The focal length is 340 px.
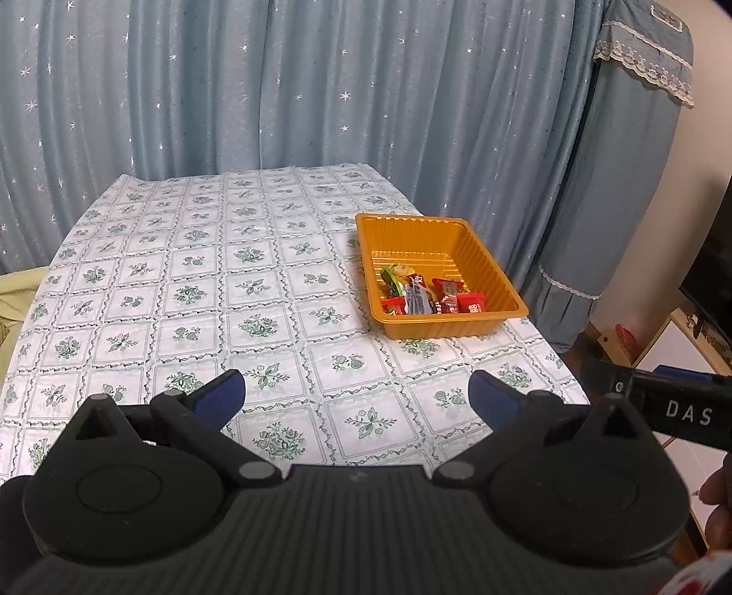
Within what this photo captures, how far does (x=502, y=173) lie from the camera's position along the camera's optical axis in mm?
1300

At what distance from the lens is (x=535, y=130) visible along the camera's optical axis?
1.140 metres

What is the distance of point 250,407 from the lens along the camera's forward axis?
35.3 centimetres

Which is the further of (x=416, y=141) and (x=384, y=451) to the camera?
(x=416, y=141)

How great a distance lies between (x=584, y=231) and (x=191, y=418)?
1.451 meters

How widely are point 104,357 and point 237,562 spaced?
1.519ft

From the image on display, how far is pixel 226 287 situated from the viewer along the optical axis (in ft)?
1.664

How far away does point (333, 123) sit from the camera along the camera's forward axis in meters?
0.937

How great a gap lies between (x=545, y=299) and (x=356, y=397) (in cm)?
129.9

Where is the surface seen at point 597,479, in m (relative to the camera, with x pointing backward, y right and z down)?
(-0.047, 0.048, 0.038)

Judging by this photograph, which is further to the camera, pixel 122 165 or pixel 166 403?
pixel 122 165

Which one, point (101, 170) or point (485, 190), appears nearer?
point (101, 170)

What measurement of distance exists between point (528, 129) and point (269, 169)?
1.020 metres

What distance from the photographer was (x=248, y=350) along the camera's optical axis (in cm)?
41.7

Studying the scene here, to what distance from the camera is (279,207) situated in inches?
28.57

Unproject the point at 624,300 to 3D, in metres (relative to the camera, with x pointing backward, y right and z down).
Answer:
(-1.304, 1.323, 0.056)

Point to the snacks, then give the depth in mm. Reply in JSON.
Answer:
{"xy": [427, 295], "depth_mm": 499}

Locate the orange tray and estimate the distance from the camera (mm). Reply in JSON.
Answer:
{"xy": [414, 224], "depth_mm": 608}

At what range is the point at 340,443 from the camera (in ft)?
1.085
